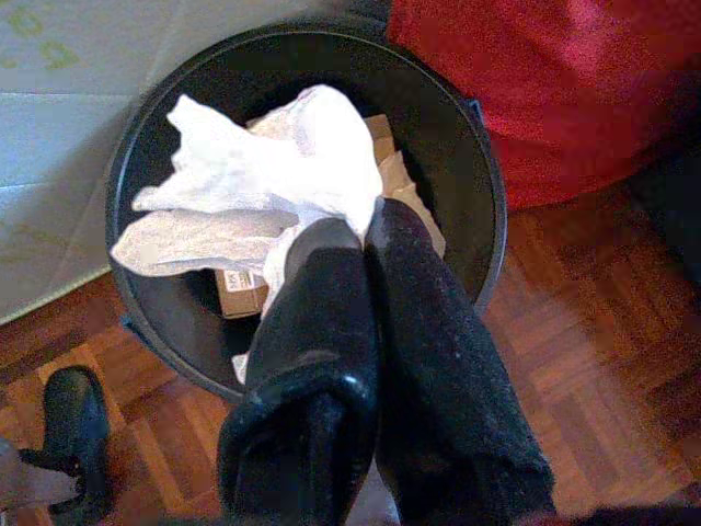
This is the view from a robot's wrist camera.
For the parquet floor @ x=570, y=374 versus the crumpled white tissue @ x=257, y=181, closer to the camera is the crumpled white tissue.
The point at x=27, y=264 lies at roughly 46.9 centimeters from the camera.
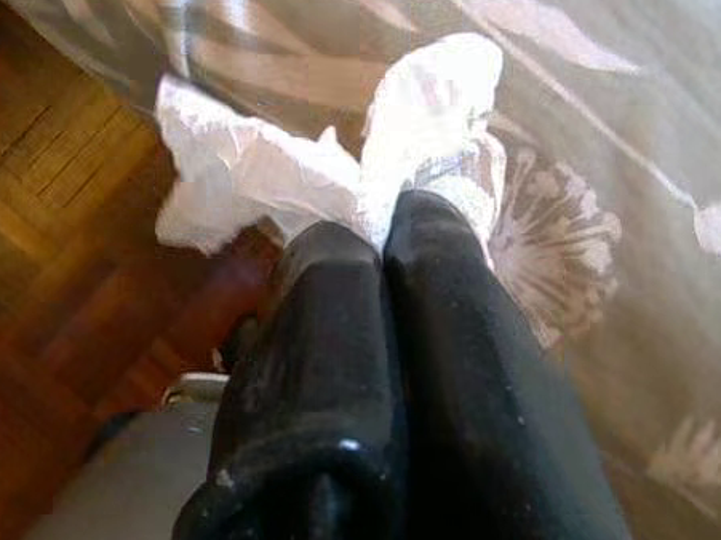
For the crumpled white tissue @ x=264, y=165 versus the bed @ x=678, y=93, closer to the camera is the crumpled white tissue.
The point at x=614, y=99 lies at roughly 23.4 centimeters from the camera.
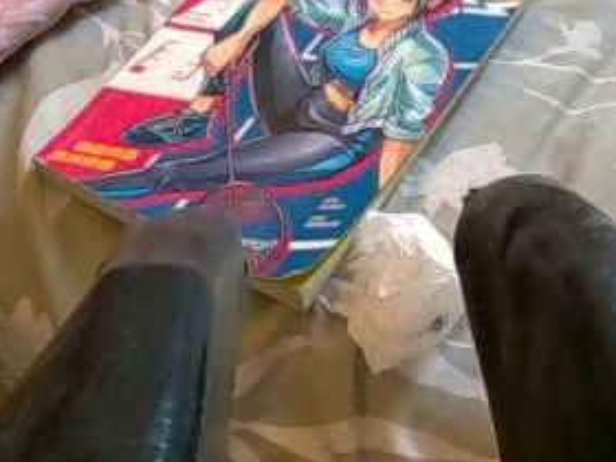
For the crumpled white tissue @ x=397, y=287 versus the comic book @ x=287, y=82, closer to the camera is the crumpled white tissue.
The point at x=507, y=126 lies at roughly 40.5 centimeters from the camera.
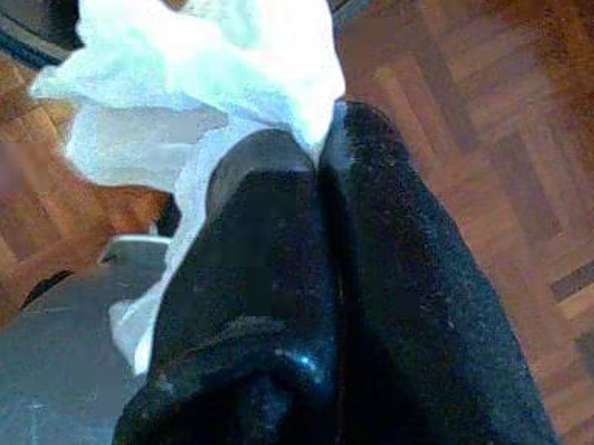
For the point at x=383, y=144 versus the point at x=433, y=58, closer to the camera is the point at x=383, y=144.
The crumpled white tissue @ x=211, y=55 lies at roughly 8.6 centimeters from the camera.
